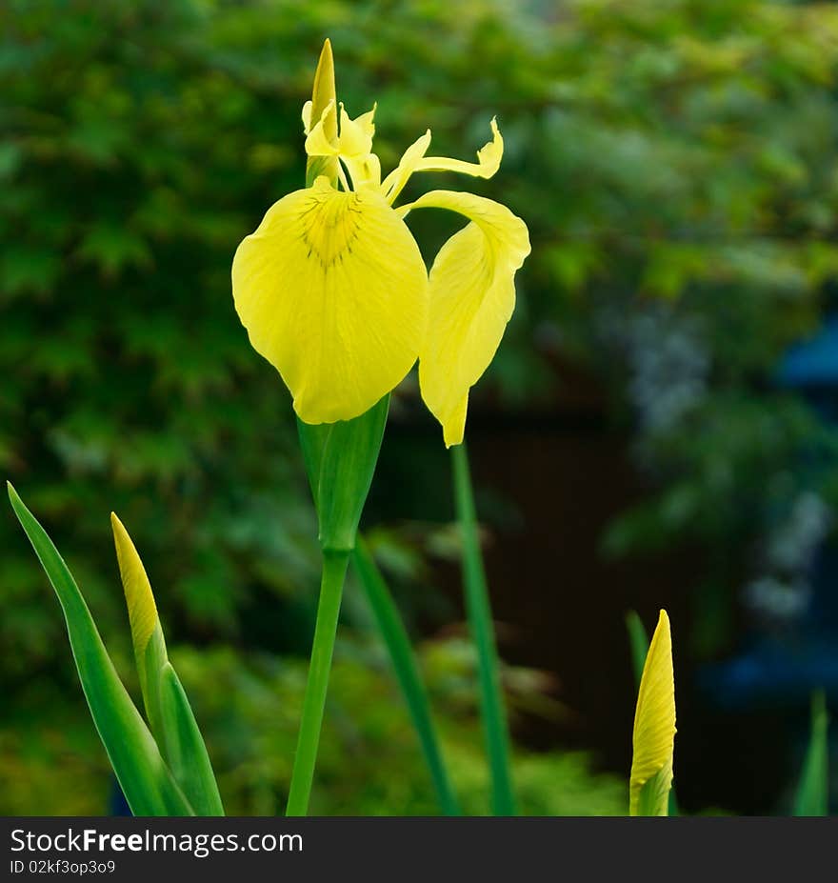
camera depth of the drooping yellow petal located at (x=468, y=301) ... 434 mm.
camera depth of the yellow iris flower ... 405 mm.
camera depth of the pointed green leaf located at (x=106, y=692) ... 439 mm.
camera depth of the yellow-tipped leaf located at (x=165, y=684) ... 440 mm.
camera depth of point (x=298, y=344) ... 408 mm.
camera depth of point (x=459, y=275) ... 439 mm.
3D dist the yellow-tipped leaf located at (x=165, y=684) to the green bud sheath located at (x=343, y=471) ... 69 mm.
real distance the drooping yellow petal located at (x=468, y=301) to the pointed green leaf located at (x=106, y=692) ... 129 mm.
